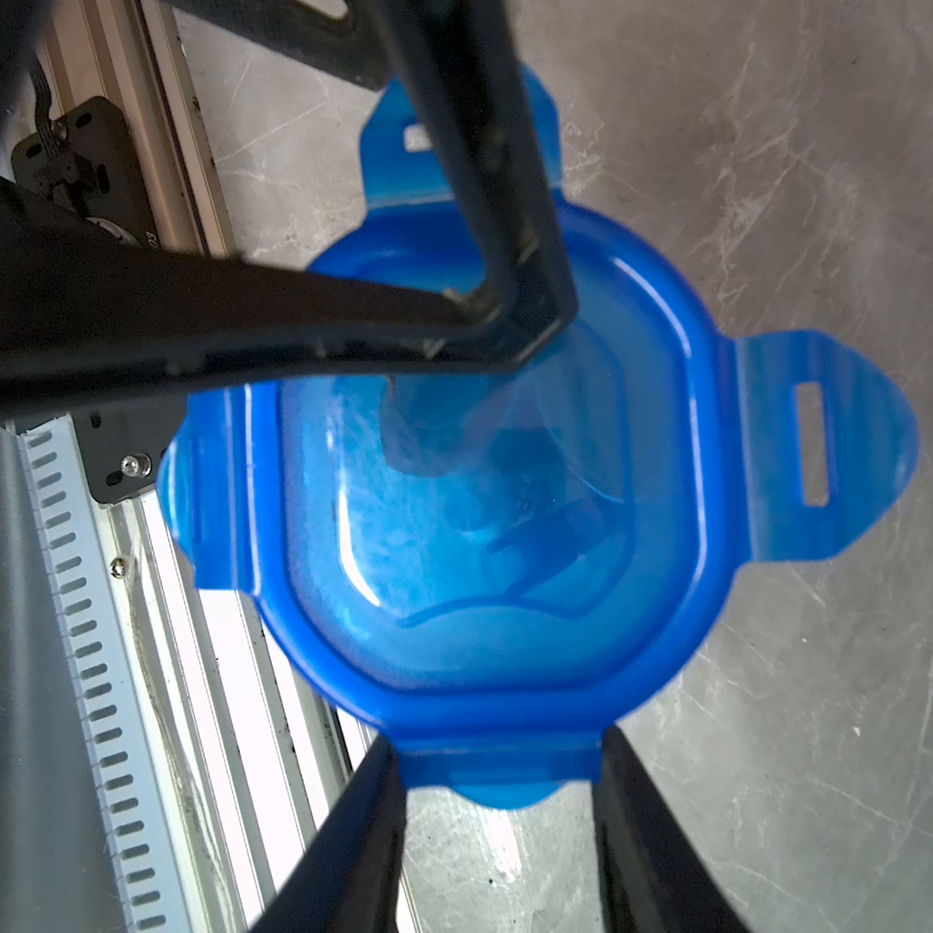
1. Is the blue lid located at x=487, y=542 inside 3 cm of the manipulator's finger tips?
No.
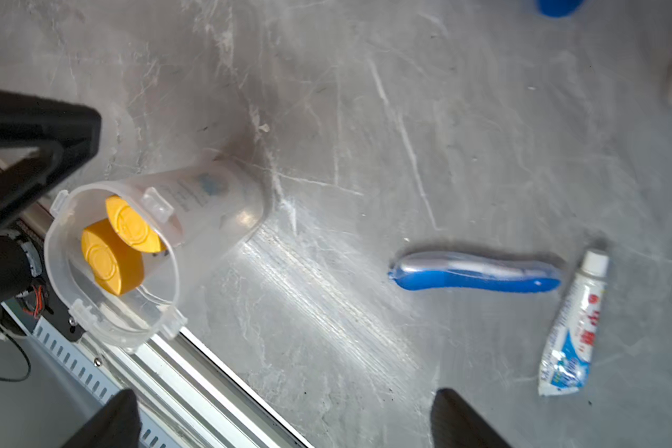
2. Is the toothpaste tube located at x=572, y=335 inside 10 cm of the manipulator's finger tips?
No.
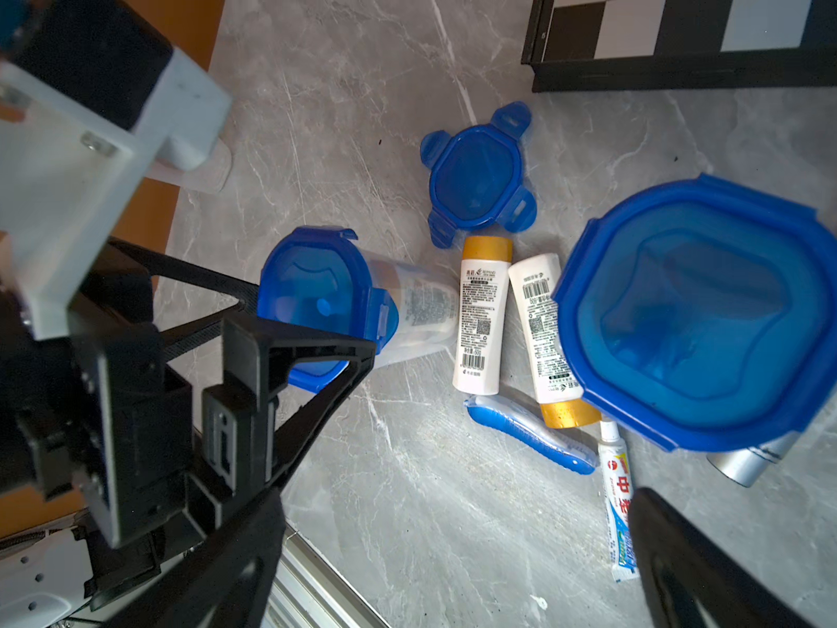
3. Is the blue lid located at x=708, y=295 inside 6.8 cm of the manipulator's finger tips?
No.
